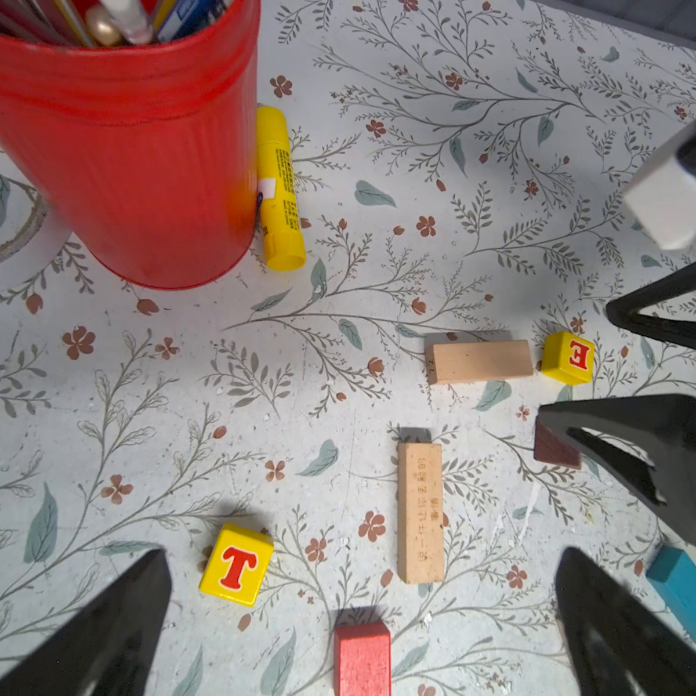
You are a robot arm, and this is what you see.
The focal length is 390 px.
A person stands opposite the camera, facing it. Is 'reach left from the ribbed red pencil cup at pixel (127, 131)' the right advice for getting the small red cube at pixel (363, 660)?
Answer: Yes
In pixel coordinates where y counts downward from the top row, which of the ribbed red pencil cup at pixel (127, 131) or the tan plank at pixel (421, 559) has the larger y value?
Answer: The tan plank
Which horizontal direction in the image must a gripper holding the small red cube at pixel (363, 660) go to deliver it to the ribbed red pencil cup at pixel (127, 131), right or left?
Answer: Left
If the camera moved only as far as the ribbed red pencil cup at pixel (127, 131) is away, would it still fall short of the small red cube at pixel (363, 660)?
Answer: Yes
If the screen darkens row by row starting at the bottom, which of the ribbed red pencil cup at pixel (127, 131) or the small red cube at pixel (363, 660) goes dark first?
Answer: The small red cube
